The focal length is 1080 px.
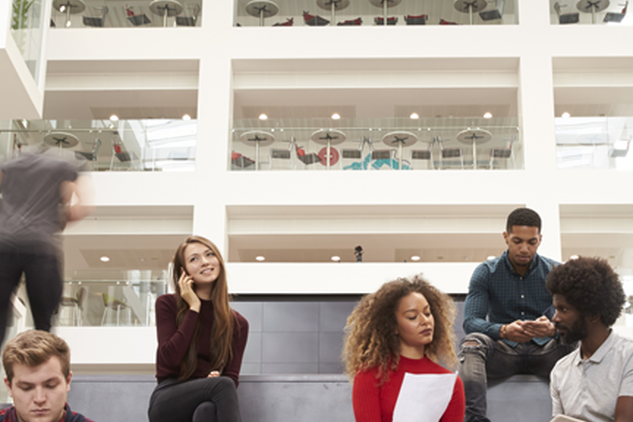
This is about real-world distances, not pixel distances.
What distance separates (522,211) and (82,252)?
1287cm

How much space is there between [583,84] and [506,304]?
39.2 ft

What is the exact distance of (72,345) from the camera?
13.6m

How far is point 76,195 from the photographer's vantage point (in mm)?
4915

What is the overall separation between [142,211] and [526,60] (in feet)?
19.5

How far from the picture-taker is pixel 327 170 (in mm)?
15328

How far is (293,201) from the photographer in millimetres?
15132

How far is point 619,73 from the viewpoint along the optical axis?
16.3m

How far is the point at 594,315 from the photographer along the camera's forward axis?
11.6 feet

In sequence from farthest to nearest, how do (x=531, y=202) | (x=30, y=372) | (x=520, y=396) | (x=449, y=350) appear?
1. (x=531, y=202)
2. (x=520, y=396)
3. (x=449, y=350)
4. (x=30, y=372)

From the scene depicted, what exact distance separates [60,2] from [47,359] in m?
14.7

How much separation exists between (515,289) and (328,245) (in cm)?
1146

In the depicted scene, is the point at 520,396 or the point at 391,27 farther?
the point at 391,27

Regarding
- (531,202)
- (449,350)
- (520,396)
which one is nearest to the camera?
(449,350)

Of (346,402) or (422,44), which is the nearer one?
(346,402)

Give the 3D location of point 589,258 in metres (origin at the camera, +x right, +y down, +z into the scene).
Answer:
(0.96, 0.17, 3.76)

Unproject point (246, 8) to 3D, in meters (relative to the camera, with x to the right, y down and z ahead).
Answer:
(-1.05, -3.07, 16.73)

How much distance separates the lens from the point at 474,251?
53.4 ft

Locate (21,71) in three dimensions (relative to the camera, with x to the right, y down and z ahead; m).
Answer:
(-3.09, -1.46, 11.63)

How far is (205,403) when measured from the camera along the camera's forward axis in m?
3.96

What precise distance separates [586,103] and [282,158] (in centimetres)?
521

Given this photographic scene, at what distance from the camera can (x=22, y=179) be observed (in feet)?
15.6

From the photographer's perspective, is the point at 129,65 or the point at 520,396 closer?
the point at 520,396
